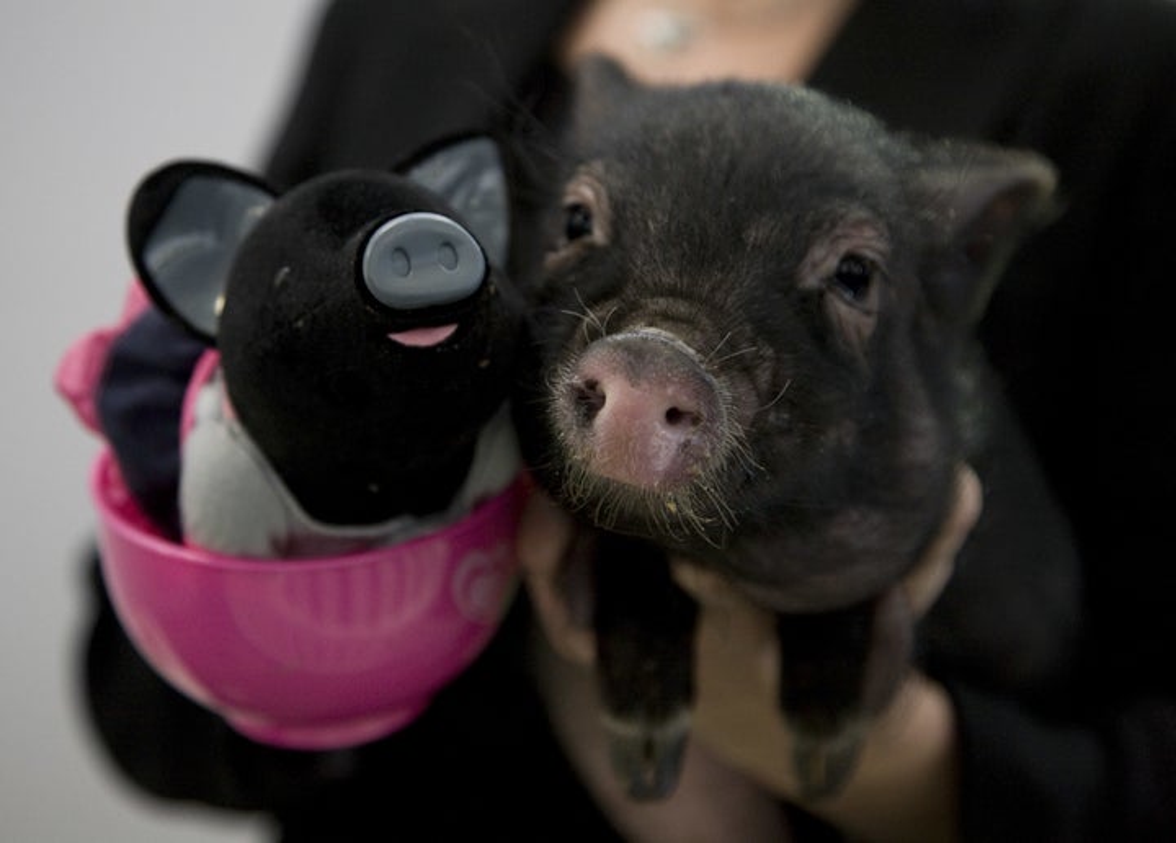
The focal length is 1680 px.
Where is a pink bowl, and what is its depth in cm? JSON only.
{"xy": [311, 619], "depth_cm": 45.7}
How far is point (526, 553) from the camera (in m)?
0.499
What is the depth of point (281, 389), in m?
0.410
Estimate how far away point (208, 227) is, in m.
0.449
